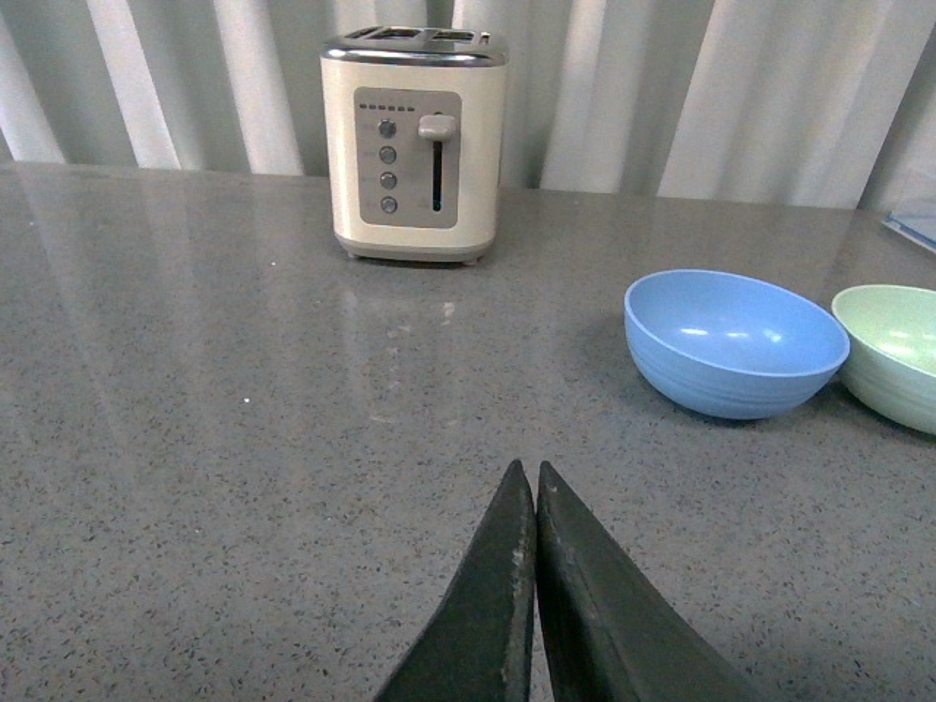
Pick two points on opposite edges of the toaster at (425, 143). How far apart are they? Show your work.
Actual span ≈ 14.2 cm
Opposite edges: (328, 139), (499, 147)
Span in pixels = √((499 − 328)² + (147 − 139)²) = 171 px
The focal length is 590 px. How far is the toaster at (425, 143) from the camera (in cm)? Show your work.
Distance from the camera = focal length × actual span ÷ span in pixels = 590 × 14.2 ÷ 171 = 49.0 cm
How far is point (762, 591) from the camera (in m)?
0.263
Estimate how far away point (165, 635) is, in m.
0.233
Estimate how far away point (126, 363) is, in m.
0.393
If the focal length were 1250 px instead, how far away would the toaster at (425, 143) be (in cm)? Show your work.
Distance from the camera = focal length × actual span ÷ span in pixels = 1250 × 14.2 ÷ 171 = 103.8 cm
